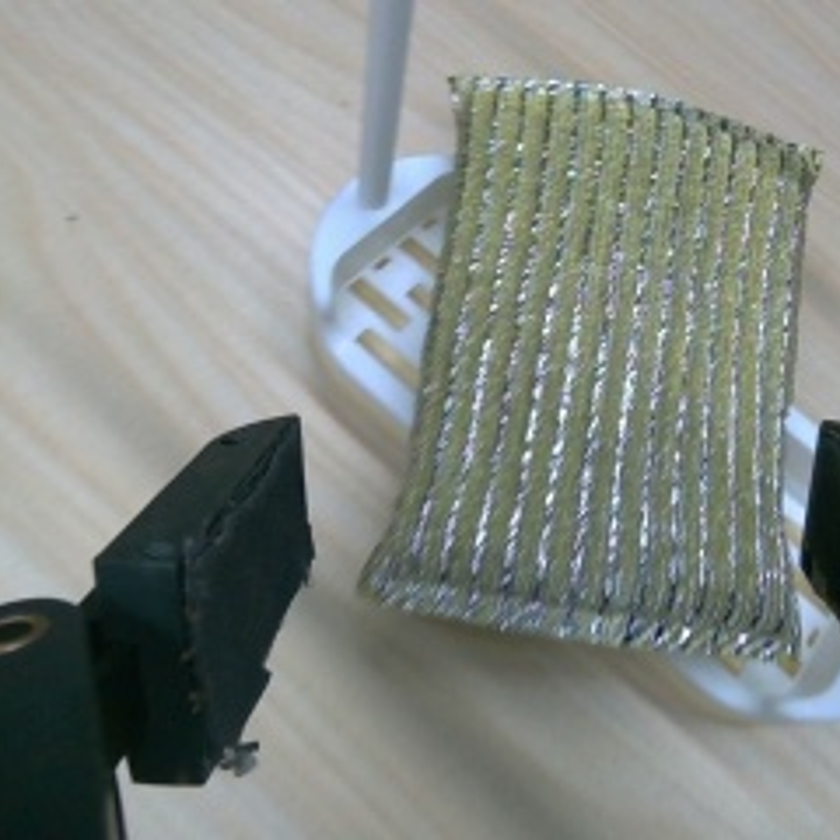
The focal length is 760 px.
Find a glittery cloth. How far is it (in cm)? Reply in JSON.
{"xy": [586, 530], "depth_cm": 15.3}
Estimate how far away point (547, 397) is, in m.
0.16
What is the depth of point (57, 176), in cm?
19.8
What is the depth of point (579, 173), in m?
0.18
